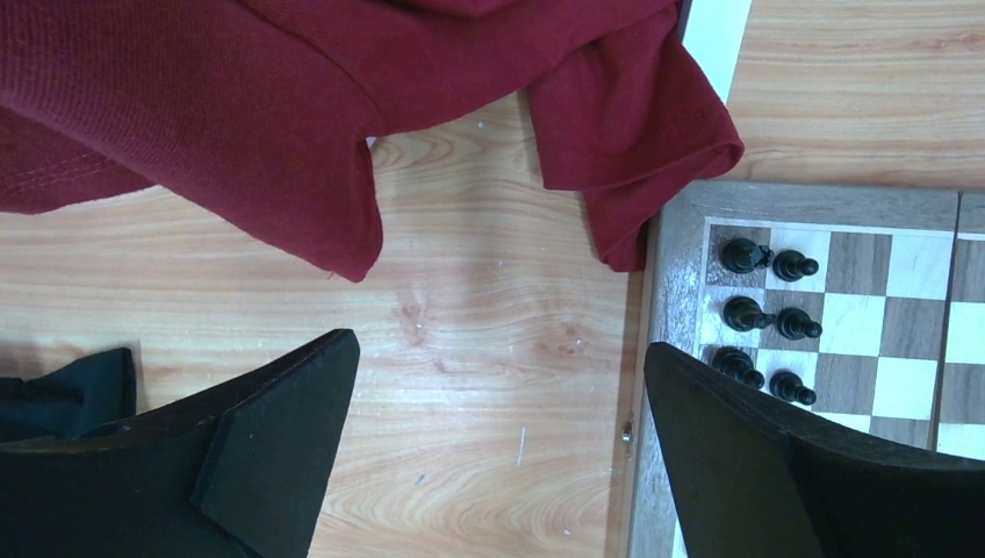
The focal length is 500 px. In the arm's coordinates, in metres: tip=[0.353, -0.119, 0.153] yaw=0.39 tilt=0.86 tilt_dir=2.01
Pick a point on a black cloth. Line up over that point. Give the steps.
Black cloth: pixel (56, 406)
Spot straight below the gripper: (515, 314)
Gap right in the image ≈ -0.262 m
Gap up in the image ≈ -0.057 m
Image right, in the arm's axes = (cos(yaw), sin(yaw)) = (cos(0.39), sin(0.39)) = (0.925, 0.380)
Image up, in the arm's axes = (-sin(yaw), cos(yaw)) = (-0.380, 0.925)
Move = gap right × image right + gap up × image up = -0.262 × (0.925, 0.380) + (-0.057) × (-0.380, 0.925) = (-0.221, -0.152) m
Goal = tip + move = (0.353, -0.119) + (-0.221, -0.152) = (0.132, -0.271) m
Distance to move = √((-0.221)² + (-0.152)²) = 0.268 m
Lined up before moving (within 0.02 m)? 0.268 ≥ 0.02, so no
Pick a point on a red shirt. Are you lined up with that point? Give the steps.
Red shirt: pixel (220, 99)
Spot straight below the gripper: (515, 314)
Gap right in the image ≈ -0.048 m
Gap up in the image ≈ 0.052 m
Image right, in the arm's axes = (cos(yaw), sin(yaw)) = (cos(0.39), sin(0.39)) = (0.925, 0.380)
Image up, in the arm's axes = (-sin(yaw), cos(yaw)) = (-0.380, 0.925)
Move = gap right × image right + gap up × image up = -0.048 × (0.925, 0.380) + 0.052 × (-0.380, 0.925) = (-0.064, 0.030) m
Goal = tip + move = (0.353, -0.119) + (-0.064, 0.030) = (0.289, -0.089) m
Distance to move = √((-0.064)² + 0.030²) = 0.071 m
Lined up (within 0.02 m)? 0.071 ≥ 0.02, so no
